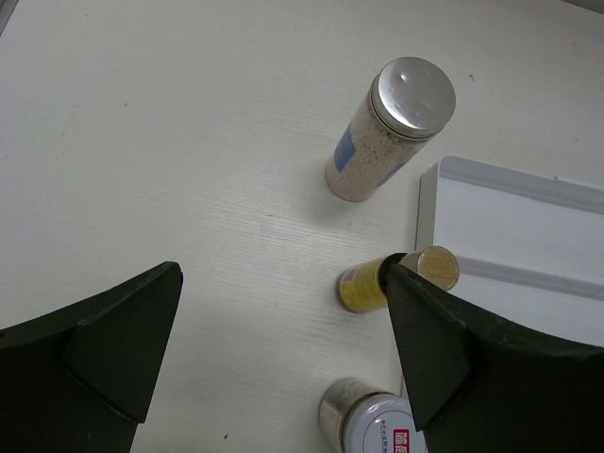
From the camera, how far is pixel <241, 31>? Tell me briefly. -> The depth is 41.0 cm.
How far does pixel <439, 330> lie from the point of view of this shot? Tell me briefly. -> It's roughly 9.4 cm from the lens.
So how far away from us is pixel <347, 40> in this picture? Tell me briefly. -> Pixel <347, 40> sits about 43.0 cm away.
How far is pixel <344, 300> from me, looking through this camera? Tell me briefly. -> Depth: 33.7 cm.
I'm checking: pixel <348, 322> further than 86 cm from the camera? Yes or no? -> no
